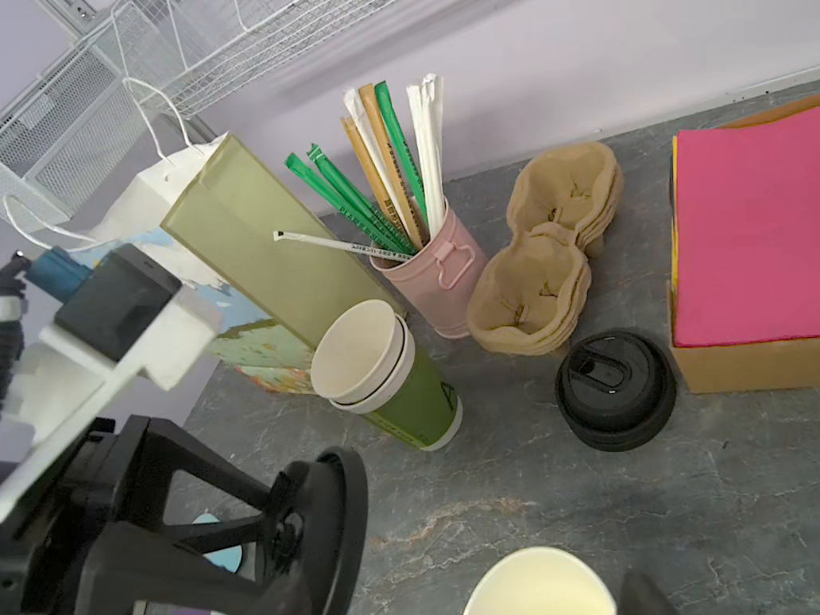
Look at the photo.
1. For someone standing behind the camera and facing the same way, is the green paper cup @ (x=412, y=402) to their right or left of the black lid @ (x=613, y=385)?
left
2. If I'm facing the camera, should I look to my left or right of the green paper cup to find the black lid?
left
